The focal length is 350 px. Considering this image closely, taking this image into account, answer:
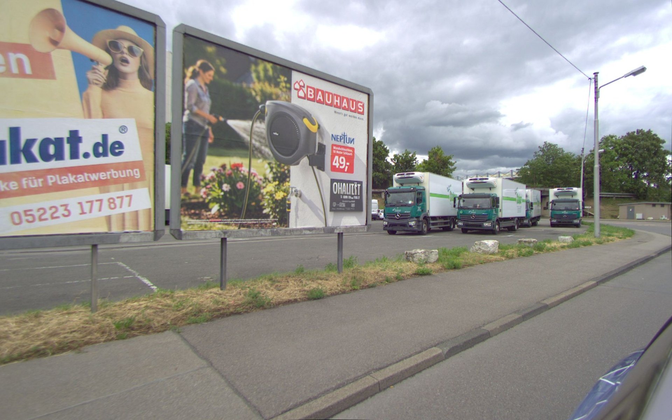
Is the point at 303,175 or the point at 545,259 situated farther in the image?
the point at 545,259

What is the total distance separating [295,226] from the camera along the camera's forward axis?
5.80 metres

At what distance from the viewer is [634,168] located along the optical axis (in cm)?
7277

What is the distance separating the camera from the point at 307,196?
6018mm

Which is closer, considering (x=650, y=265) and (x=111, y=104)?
(x=111, y=104)

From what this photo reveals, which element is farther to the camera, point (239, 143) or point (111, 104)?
point (239, 143)

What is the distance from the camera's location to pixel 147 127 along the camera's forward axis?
4.40m

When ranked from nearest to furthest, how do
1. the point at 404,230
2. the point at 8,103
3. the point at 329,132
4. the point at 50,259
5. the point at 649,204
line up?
the point at 8,103, the point at 329,132, the point at 50,259, the point at 404,230, the point at 649,204

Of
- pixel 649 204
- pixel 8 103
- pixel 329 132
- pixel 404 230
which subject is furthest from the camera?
pixel 649 204

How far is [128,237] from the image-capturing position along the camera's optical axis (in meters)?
4.21

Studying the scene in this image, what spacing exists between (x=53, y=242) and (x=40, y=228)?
193 millimetres

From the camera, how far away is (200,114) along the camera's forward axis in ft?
15.7

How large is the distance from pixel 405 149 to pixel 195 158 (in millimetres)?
69226

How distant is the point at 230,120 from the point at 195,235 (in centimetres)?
167

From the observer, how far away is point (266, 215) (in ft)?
17.9

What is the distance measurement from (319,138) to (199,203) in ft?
7.73

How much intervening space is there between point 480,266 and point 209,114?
6.64m

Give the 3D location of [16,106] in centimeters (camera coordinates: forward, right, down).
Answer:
(359, -325, -98)

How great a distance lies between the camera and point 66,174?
12.7 ft

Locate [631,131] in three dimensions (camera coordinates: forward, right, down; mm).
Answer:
(72438, 62560, -14946)

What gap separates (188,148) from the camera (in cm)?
472

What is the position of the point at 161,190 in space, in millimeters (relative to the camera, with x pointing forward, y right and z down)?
(4434, -2172, -185)

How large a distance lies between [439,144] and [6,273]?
62310 millimetres
